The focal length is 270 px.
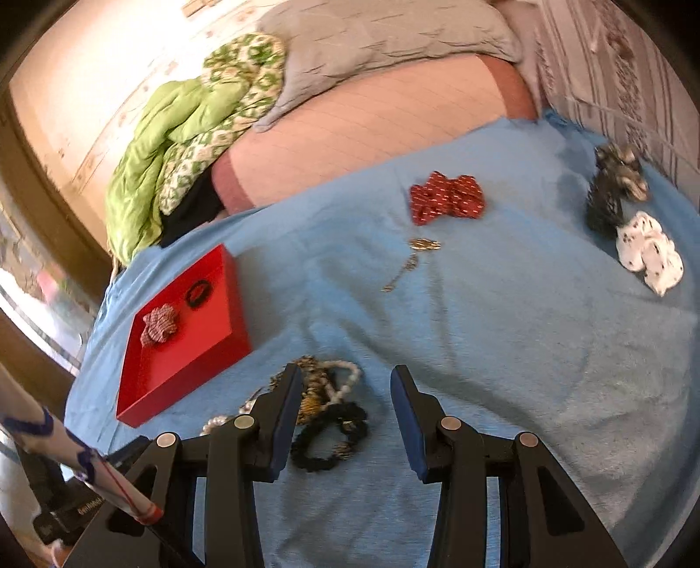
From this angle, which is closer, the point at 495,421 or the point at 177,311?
the point at 495,421

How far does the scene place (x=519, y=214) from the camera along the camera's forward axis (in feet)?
0.785

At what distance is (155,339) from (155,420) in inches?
5.38

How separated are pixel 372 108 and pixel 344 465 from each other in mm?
582

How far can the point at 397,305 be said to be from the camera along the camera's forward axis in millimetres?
237

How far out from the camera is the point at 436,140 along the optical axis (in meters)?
0.462

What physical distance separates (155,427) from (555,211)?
0.541 metres

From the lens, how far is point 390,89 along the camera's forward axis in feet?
1.373

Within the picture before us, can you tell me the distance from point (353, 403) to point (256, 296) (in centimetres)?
21.4

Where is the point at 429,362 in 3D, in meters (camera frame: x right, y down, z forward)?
(0.062, 0.045, 0.189)

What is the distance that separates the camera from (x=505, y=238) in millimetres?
229

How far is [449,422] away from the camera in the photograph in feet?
0.241

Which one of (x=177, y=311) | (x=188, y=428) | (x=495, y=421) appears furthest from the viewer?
(x=177, y=311)

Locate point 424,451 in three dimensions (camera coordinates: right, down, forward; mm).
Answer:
(23, 43, 66)

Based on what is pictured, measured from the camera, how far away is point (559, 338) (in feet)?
0.490

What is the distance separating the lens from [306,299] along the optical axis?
11.46 inches

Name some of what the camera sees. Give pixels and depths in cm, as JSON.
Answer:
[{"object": "black scrunchie", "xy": [326, 439], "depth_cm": 17.9}]

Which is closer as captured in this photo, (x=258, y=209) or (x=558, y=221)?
(x=558, y=221)
